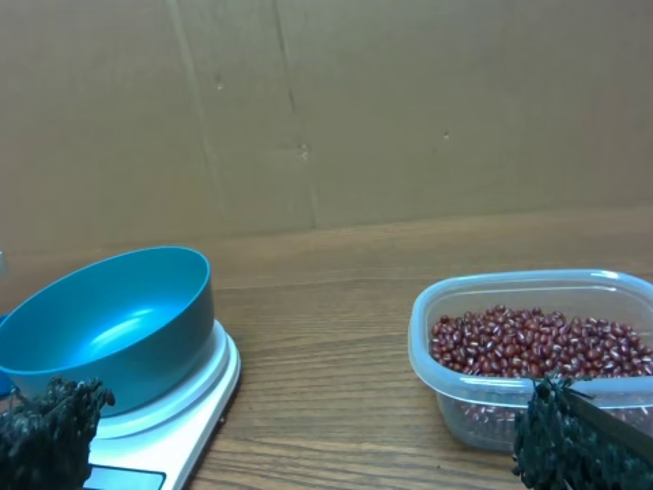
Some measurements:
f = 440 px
Scanning the photo from its left edge to its right, does the centre come before or after the teal bowl located at (114, 325)? Answer: After.
Does hugging the left side of the frame give less or more clearance from the white scale located at (150, 441) than hugging the right side? Answer: Less.
